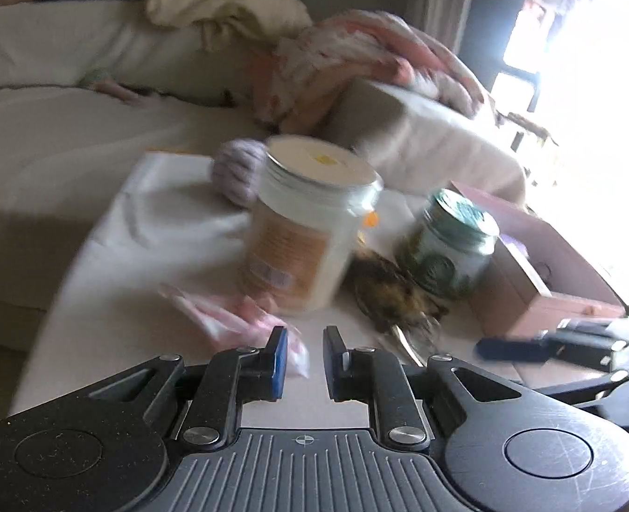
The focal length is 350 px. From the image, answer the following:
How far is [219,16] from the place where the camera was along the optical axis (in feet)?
2.36

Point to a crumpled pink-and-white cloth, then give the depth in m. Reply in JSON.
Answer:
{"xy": [228, 320], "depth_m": 0.190}

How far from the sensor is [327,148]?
221 mm

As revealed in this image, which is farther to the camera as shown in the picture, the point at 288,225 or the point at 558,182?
the point at 558,182

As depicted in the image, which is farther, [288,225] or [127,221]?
[127,221]

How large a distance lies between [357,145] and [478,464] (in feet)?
1.31

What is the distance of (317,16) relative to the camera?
0.97 m

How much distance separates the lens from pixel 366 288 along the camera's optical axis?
26.1 cm

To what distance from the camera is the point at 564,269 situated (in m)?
0.39

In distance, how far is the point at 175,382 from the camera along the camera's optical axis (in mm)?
79

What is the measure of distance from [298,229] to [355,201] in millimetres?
36

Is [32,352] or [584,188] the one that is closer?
[32,352]

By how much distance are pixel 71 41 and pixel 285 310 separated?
3.327 feet

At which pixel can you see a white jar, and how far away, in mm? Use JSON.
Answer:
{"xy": [303, 231], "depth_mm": 200}

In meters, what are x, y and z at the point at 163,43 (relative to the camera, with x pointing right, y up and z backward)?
(-0.403, 0.572, -0.746)

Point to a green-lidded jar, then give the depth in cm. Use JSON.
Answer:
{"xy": [452, 245], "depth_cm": 26.8}

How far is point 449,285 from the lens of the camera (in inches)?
10.98

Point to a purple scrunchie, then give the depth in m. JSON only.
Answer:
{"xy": [237, 173], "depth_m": 0.307}

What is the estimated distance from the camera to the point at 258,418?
163mm

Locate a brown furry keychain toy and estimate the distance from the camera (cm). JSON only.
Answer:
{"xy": [401, 301], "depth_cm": 25.4}

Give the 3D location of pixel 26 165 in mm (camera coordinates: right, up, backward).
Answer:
(-441, 138, -387)

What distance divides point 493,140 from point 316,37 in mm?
419
